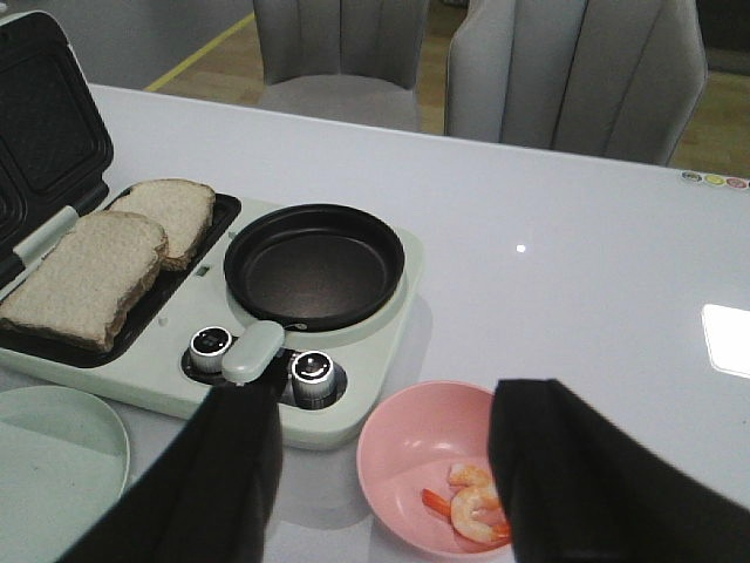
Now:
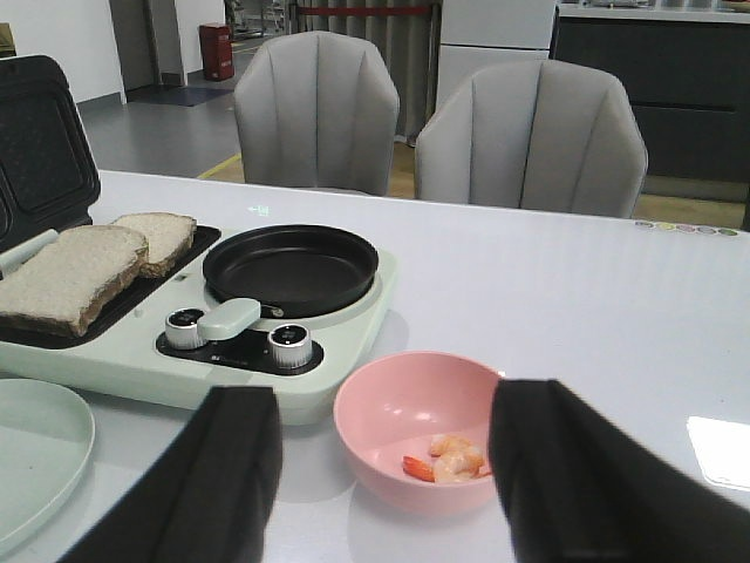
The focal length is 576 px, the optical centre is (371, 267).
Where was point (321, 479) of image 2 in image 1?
[343, 503]
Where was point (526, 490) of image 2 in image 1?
on the gripper
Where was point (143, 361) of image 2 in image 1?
[171, 387]
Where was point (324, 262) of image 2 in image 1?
[347, 248]
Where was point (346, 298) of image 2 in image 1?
[371, 306]
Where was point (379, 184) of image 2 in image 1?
[407, 75]
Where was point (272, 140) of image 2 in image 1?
[292, 21]
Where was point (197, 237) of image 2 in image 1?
[216, 210]
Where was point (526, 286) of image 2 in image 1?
[557, 263]
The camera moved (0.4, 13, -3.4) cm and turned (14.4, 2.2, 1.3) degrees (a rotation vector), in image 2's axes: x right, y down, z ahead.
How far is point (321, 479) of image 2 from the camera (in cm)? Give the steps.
Match in image 1: (343, 503)
Lens distortion: small
With the camera's turn undone = (343, 503) rotated by (-14.4, -2.2, -1.3) degrees = (323, 698)
Parallax in y = 698 - 479 = 219 px
Pixels from centre = 698 - 267 = 431 px
Depth = (focal length · move down - pixels from centre · move ahead) / parallax = (576 · 13 - 431 · (-3.4)) / 219 = (7488 - (-1465.4)) / 219 = 8953.4 / 219 = 40.9 cm
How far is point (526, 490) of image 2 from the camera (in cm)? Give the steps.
Match in image 1: it moves with the camera, so can't triangulate
Estimated depth ≈ 8.8 cm
